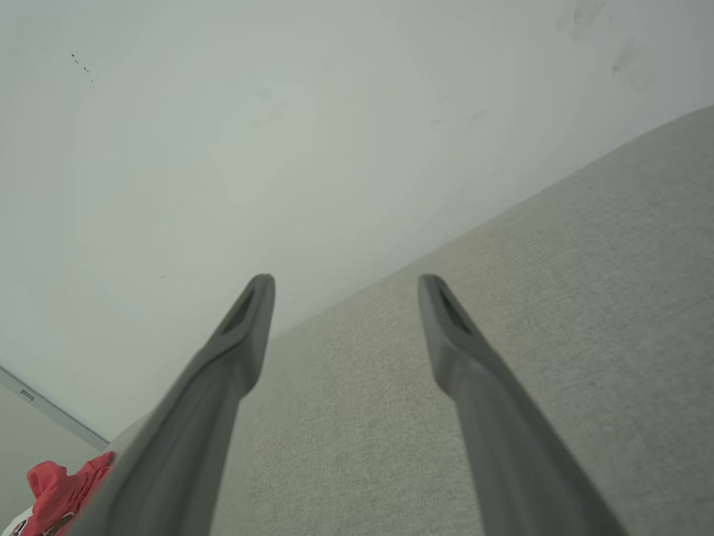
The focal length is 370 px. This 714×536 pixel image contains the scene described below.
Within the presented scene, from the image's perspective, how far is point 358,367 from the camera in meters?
0.355

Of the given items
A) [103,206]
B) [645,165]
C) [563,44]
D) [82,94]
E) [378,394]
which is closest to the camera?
[378,394]

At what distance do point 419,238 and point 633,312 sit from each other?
0.443 m

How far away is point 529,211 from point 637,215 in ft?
0.371

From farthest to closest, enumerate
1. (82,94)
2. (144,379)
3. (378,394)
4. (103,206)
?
(144,379)
(103,206)
(82,94)
(378,394)

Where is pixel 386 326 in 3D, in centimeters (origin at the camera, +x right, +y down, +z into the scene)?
(3.1, 6.1, 38.1)

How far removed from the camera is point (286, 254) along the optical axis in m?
0.692

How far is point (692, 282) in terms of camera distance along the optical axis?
0.225m

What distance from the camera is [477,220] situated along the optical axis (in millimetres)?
640

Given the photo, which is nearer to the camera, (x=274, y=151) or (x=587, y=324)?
(x=587, y=324)

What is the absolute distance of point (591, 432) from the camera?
0.195 meters

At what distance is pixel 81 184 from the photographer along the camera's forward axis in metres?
0.649

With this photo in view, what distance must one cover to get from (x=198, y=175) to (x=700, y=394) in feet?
2.218

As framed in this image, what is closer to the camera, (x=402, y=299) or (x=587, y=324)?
(x=587, y=324)

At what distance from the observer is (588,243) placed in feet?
0.989

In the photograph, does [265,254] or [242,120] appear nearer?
[242,120]

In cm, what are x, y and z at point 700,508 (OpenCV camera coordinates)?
(14.7, 10.3, 14.9)

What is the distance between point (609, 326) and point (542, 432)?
0.216 metres

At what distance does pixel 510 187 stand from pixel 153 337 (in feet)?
2.668

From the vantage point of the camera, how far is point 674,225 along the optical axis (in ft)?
0.873

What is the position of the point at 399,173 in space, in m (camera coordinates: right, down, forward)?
(0.072, -0.158, 0.609)

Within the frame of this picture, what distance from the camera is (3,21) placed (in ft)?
1.720

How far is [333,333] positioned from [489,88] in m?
0.428
